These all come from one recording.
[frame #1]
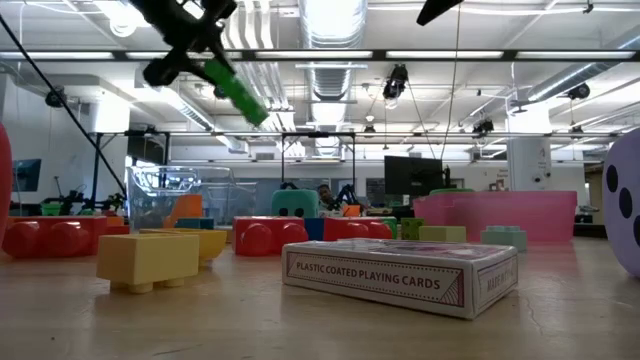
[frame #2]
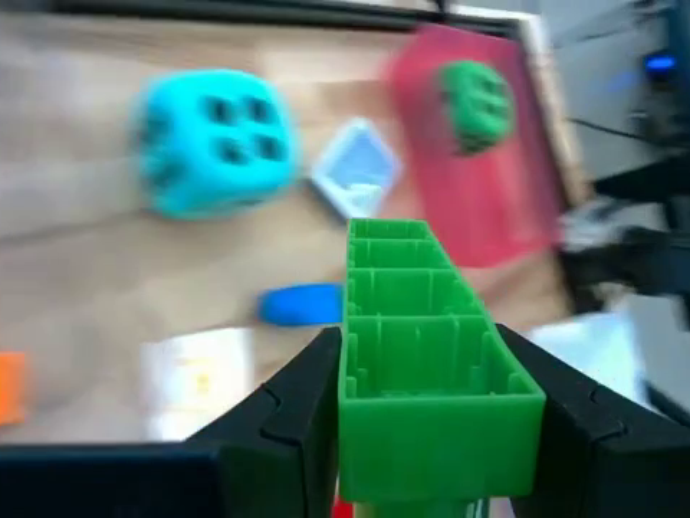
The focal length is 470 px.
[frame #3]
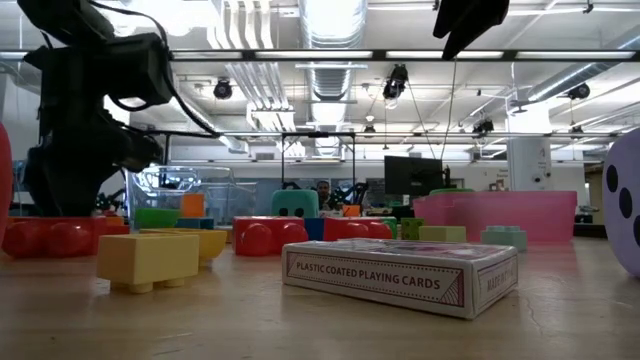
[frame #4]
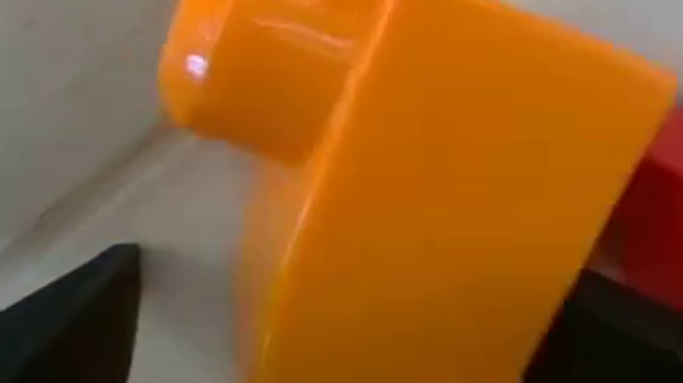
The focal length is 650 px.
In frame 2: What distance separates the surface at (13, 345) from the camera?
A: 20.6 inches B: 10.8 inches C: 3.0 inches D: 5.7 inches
B
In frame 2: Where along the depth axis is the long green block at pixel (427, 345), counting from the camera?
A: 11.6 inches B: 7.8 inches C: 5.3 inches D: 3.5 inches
D
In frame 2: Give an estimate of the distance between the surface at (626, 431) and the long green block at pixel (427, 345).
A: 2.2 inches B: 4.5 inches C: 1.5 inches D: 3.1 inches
C
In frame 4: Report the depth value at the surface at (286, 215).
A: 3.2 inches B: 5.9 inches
A
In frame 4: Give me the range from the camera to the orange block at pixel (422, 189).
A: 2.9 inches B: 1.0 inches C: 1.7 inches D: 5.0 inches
A
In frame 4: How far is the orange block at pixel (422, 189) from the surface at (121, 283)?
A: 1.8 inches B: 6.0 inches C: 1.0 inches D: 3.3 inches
A
